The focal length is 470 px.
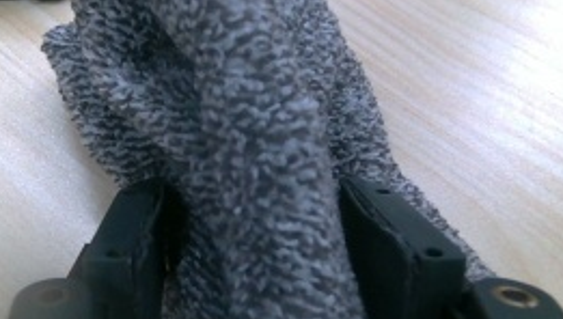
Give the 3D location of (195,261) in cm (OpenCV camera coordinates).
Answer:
(-1.6, 1.9, 8.4)

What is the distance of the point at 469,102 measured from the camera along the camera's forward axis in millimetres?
164

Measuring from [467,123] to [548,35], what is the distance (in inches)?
2.42

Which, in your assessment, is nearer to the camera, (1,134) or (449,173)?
(1,134)

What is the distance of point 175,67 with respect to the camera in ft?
0.301

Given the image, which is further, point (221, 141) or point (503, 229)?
point (503, 229)

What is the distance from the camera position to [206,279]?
0.083 meters

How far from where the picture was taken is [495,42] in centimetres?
18.3

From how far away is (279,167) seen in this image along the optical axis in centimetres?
6.9

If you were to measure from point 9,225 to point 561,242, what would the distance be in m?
0.151

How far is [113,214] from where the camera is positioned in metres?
0.080

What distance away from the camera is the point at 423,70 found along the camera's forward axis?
0.167 m

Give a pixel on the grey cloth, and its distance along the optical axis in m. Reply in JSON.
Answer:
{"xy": [240, 91], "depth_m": 0.072}

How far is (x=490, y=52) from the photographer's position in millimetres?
179

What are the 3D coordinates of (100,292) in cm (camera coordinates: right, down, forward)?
(-2.6, 1.9, 6.3)

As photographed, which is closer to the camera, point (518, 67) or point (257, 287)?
point (257, 287)

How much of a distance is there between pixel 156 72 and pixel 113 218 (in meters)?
0.032

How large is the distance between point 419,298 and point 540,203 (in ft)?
0.320
